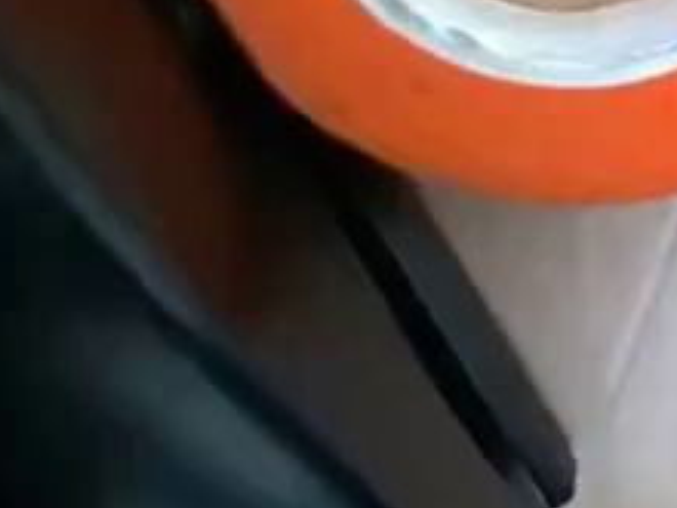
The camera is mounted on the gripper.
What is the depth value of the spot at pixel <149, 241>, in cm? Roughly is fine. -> 7 centimeters.
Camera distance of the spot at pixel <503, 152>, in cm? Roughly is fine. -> 8 centimeters.
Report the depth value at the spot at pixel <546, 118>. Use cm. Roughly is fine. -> 8 centimeters.
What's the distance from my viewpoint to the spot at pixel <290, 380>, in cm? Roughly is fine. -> 7 centimeters.
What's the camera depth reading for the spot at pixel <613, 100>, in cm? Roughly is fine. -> 7 centimeters.
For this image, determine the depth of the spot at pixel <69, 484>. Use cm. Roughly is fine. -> 7 centimeters.
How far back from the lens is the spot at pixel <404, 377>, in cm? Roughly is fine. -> 9 centimeters.
